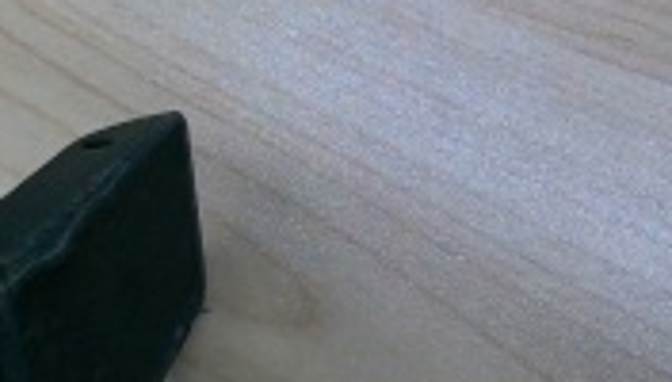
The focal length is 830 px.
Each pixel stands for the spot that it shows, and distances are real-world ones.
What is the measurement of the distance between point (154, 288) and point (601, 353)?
5.0cm

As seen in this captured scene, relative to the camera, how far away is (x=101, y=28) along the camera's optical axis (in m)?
0.124

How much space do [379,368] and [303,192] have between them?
0.025m

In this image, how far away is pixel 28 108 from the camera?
4.72 inches

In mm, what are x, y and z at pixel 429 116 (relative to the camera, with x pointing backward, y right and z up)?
(-110, 13, 10)

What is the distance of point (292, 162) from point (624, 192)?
0.141 feet

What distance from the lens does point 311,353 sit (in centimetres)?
10.1

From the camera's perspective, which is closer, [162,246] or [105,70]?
[162,246]

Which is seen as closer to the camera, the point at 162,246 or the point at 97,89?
the point at 162,246

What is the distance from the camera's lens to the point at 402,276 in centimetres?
10.2

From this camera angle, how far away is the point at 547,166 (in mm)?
105

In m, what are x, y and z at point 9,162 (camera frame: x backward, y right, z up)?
(-0.117, -0.042, 0.004)

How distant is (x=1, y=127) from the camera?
0.391ft

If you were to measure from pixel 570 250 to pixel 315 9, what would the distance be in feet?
0.164

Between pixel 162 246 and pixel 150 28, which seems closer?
pixel 162 246

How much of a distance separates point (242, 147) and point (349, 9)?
2.5 cm

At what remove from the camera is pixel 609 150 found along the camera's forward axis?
0.104 m

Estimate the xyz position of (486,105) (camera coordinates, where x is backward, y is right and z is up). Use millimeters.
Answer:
(-109, 20, 12)

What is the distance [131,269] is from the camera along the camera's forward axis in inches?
3.15

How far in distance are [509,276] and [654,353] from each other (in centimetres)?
1.9

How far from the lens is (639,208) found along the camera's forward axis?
10.1 cm
